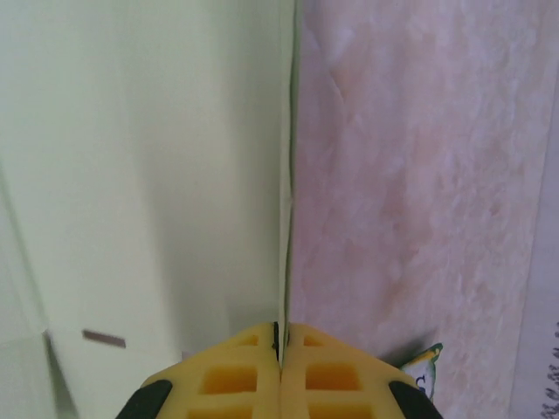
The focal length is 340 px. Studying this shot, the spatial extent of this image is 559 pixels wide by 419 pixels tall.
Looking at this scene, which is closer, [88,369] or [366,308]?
[88,369]

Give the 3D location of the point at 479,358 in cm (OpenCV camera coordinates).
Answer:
(21.6, 15.7, 36.7)

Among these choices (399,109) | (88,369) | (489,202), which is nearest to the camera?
(88,369)

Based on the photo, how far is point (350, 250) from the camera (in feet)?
0.736

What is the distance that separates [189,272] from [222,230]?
0.025 metres

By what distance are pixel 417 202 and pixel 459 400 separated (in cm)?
25.8

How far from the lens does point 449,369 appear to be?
0.336 metres

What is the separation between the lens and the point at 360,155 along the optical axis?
20.9 centimetres

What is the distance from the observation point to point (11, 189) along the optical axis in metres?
0.128

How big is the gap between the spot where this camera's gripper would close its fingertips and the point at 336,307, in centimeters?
14.5

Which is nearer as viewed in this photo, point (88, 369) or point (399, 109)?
point (88, 369)

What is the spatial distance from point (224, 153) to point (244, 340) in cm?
9.9

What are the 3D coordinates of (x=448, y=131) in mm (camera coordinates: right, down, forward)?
(122, -59, 248)

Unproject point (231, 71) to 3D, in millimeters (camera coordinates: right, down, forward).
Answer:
(-21, -62, 149)

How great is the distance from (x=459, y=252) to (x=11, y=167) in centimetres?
31.0

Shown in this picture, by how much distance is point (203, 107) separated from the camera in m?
0.151

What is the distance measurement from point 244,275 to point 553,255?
354 mm

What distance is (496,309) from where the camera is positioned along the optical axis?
36.0 cm

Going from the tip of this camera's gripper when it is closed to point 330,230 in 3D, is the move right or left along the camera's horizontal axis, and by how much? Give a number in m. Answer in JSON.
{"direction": "right", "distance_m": 0.031}

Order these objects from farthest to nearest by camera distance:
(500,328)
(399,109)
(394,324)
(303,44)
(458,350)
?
(500,328), (458,350), (394,324), (399,109), (303,44)

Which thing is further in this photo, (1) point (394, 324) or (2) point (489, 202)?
(2) point (489, 202)

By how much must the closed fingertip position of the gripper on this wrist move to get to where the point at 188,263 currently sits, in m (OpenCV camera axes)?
(-0.044, -0.012, 0.068)

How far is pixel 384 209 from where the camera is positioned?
0.232 m

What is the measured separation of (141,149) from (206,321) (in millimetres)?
84

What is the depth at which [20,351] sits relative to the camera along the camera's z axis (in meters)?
0.135

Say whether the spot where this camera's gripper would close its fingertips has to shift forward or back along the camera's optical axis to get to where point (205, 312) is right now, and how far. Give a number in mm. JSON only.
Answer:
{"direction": "forward", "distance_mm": 70}

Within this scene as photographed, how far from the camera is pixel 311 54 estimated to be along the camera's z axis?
175 mm
